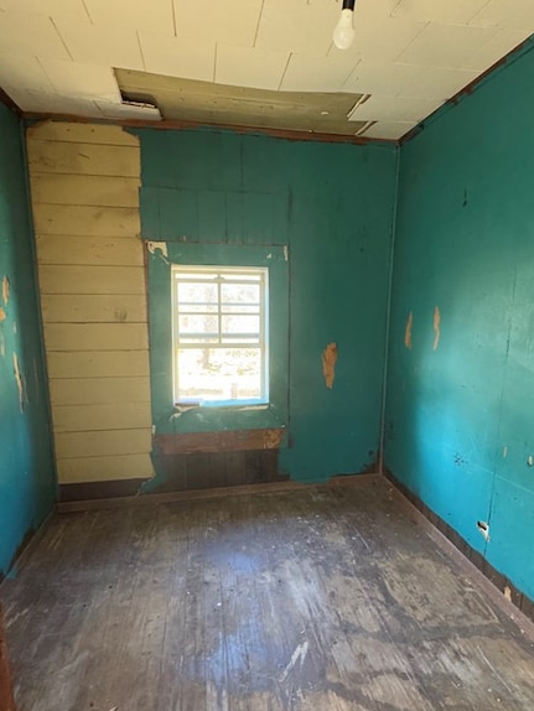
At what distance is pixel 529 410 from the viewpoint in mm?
1951

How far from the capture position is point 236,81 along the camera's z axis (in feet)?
7.84

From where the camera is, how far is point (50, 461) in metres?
3.08

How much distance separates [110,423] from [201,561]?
123cm

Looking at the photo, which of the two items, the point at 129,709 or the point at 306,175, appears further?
the point at 306,175

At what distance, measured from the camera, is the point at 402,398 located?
321 centimetres

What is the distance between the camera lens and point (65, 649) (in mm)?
1875

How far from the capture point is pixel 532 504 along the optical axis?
1910 mm

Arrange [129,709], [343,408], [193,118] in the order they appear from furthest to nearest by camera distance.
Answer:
[343,408]
[193,118]
[129,709]

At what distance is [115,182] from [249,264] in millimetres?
1025

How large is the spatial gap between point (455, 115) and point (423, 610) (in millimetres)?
2745

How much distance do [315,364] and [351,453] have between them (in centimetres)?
82

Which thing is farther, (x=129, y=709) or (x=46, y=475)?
(x=46, y=475)

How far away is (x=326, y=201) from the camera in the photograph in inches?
128

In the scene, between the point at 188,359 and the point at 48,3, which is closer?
the point at 48,3

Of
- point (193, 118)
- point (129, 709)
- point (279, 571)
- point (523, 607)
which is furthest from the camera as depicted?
point (193, 118)

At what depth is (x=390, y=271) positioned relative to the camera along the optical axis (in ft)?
11.1

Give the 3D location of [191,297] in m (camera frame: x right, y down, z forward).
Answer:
(-0.54, -0.41, 3.19)

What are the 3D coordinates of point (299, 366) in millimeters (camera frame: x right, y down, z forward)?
(260, 91, 3343)

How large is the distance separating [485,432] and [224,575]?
1627 millimetres

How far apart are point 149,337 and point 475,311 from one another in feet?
7.00

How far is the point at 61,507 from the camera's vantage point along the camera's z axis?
10.3 feet

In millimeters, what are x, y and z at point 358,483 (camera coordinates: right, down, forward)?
(770, 1072, 3506)
